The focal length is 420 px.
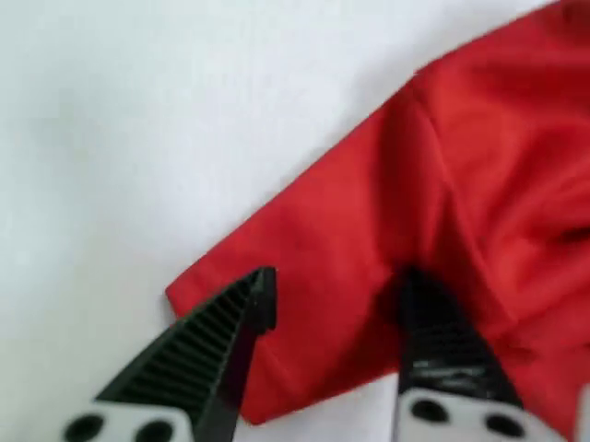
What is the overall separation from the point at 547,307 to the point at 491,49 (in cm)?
7.9

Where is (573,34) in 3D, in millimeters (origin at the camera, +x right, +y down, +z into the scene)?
(82, -55, 121)

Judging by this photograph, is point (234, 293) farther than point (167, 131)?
No

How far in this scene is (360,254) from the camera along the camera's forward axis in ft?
0.446

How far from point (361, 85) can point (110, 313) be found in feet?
0.382

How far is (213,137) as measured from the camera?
14.9cm

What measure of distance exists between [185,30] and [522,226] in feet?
0.452

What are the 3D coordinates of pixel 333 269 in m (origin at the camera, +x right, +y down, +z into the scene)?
(0.012, 0.016, 0.134)

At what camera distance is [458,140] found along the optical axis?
129 millimetres

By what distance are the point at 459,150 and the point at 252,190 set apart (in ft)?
0.223

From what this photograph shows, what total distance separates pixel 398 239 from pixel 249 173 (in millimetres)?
55

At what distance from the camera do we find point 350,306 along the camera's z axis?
0.133 m

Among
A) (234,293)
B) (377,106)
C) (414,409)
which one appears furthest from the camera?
(377,106)

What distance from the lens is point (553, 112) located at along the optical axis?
127mm

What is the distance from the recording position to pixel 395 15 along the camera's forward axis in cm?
15.4

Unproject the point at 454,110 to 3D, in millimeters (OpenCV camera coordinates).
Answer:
(49, -34, 130)

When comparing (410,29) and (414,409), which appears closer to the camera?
(414,409)

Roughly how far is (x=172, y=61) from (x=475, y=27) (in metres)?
0.111

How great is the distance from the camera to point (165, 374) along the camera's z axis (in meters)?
0.088

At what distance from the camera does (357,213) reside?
0.455ft

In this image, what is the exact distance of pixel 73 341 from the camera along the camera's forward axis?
138 mm

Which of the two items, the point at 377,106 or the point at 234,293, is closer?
the point at 234,293

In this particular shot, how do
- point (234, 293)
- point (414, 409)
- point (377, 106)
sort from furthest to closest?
point (377, 106), point (234, 293), point (414, 409)
